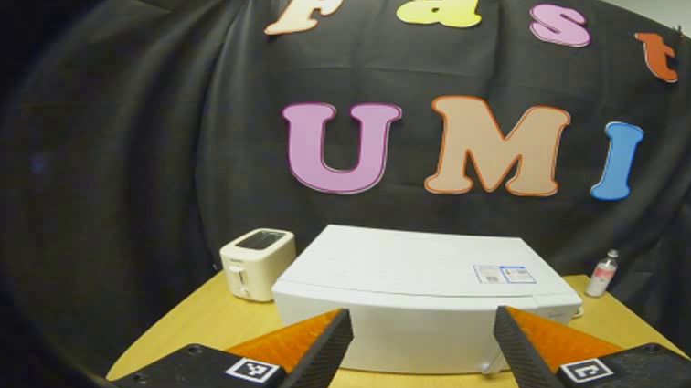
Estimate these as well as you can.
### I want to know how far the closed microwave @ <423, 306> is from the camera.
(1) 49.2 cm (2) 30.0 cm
2

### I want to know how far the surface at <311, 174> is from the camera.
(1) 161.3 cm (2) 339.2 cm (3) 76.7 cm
3

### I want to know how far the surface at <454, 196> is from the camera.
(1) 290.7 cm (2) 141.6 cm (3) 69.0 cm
3

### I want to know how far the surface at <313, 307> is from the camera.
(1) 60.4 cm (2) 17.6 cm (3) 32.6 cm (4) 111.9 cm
3

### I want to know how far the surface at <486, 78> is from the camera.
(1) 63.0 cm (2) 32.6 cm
1

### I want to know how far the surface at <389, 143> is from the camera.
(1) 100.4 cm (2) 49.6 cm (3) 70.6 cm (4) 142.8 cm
3

